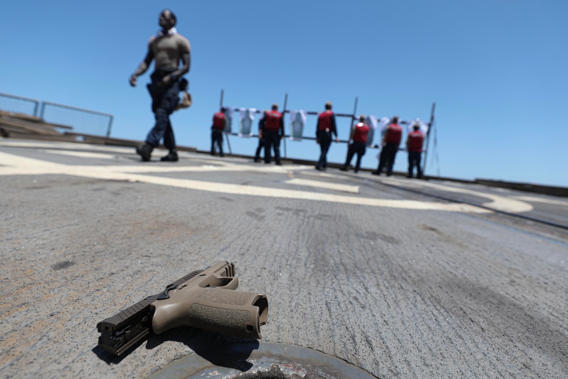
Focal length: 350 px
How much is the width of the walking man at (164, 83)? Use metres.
Close to 0.582 m.
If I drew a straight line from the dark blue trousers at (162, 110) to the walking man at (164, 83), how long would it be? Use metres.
About 0.314 m apart.
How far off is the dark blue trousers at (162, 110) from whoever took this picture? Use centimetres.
I'd say 418.5 cm.
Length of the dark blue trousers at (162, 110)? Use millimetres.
Best guess, 915 mm.
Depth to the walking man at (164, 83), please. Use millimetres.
Roughly 4102 mm from the viewpoint.
